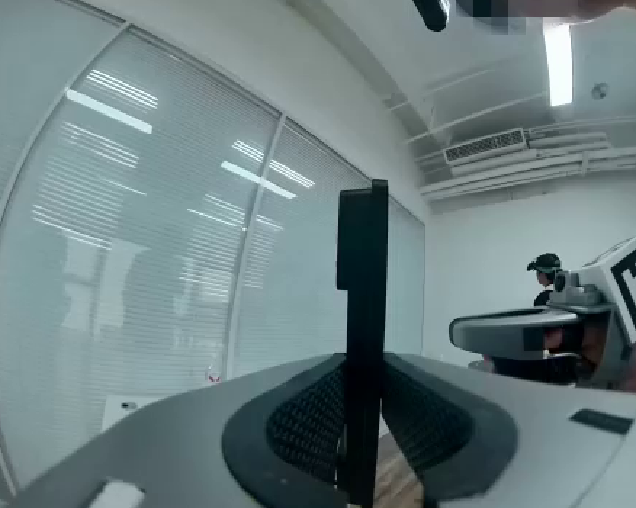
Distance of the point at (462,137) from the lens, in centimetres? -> 217.9 cm.
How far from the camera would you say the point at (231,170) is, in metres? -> 1.108 m.
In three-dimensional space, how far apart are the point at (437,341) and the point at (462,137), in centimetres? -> 256.1 cm.
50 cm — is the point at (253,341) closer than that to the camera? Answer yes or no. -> No.
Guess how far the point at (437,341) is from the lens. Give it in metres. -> 2.134 m.
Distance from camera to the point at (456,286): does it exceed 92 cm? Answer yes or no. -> Yes.
